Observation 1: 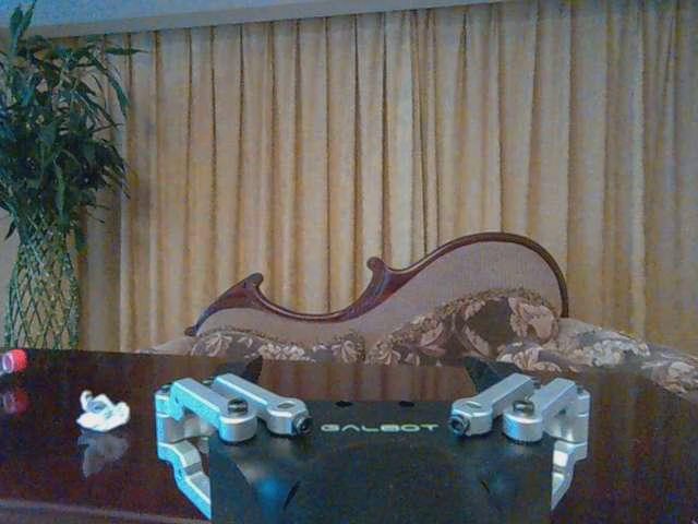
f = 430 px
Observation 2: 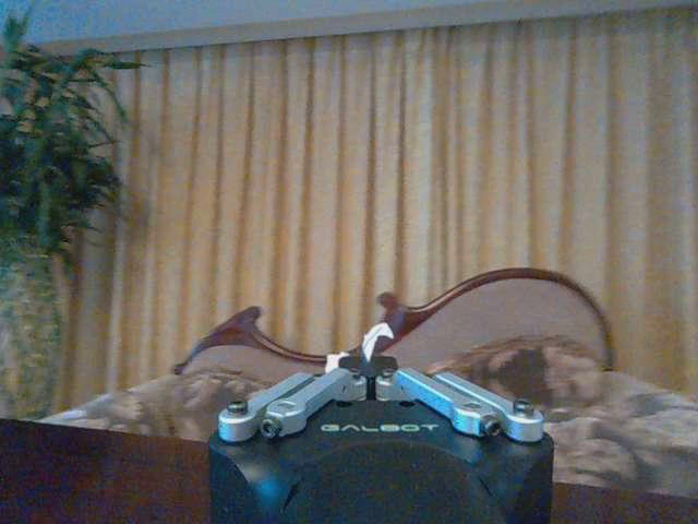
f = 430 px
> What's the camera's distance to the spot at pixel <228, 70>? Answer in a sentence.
In camera coordinates, the spot at pixel <228, 70> has a depth of 2.4 m.
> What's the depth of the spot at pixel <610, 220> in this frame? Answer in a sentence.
The range from the camera to the spot at pixel <610, 220> is 2.0 m.
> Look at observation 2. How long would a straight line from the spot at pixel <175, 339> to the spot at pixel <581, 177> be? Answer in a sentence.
The distance separating the spot at pixel <175, 339> and the spot at pixel <581, 177> is roughly 2.3 m.
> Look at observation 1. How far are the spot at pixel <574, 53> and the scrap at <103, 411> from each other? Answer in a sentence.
The real-world distance between the spot at pixel <574, 53> and the scrap at <103, 411> is approximately 2.7 m.
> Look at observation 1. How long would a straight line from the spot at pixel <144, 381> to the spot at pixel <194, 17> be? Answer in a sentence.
As the crow flies, the spot at pixel <144, 381> to the spot at pixel <194, 17> is 2.4 m.
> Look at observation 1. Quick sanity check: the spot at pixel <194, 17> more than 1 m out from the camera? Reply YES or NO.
YES
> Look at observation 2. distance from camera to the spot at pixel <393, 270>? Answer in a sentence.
The spot at pixel <393, 270> has a depth from the camera of 2.2 m.
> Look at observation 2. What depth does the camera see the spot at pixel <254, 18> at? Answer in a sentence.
The spot at pixel <254, 18> is at a depth of 2.1 m.
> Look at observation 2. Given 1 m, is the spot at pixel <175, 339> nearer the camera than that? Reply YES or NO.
NO
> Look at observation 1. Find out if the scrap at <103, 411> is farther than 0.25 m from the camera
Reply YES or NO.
YES
